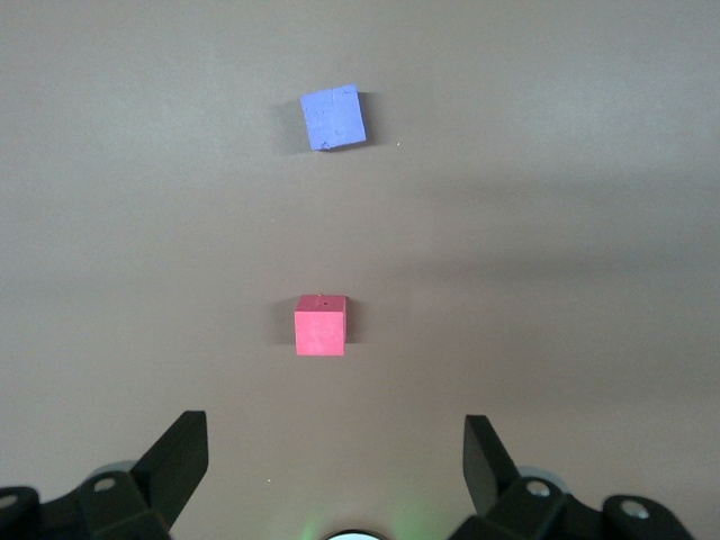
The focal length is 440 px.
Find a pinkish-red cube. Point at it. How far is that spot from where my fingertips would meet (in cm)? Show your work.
Where the fingertips would meet: pixel (336, 439), depth ≈ 16.4 cm
Pinkish-red cube: pixel (318, 312), depth ≈ 53.2 cm
Ahead = object depth - fingertip depth = 53.2 - 16.4 = 36.8 cm
Right of the fingertips ≈ -4.4 cm
Down from the fingertips ≈ -1.7 cm
Distance = √(ahead² + right² + down²) = √(36.8² + (-4.4)² + (-1.7)²) = 37.1 cm
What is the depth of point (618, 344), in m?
0.605
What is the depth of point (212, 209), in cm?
55.5
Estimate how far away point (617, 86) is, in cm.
51.4
